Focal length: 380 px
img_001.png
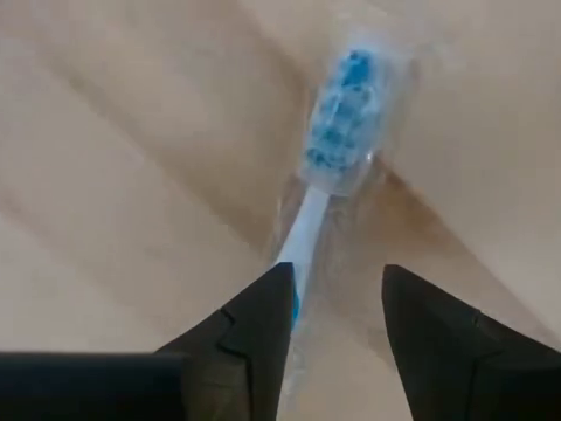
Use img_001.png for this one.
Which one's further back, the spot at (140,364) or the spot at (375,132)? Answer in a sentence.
The farther one is the spot at (375,132).
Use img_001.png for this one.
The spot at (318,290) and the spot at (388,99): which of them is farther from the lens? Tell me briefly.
The spot at (318,290), I'd say.
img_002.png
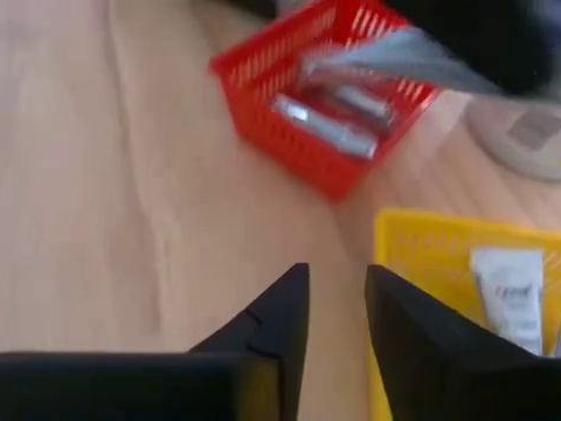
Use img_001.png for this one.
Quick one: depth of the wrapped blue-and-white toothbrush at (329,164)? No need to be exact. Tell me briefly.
10cm, roughly.
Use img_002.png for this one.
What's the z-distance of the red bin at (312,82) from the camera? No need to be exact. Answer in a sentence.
That's 28cm.
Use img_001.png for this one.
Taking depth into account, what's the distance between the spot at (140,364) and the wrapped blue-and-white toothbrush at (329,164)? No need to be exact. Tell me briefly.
Looks like 8cm.
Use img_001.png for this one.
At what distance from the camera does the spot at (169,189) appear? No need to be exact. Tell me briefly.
About 12cm.
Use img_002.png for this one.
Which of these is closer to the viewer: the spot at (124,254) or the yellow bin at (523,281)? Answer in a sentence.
It's the yellow bin at (523,281).
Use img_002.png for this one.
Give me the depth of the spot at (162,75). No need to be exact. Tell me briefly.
Somewhere near 29cm.
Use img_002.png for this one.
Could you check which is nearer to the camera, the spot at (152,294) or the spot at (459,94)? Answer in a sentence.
The spot at (152,294) is nearer.
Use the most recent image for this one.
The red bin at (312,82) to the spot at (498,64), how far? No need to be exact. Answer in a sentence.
It comes to 20cm.
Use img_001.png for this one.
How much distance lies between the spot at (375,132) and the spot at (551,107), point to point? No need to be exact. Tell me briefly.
Somewhere around 5cm.
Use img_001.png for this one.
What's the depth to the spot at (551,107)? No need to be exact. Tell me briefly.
Estimated at 10cm.
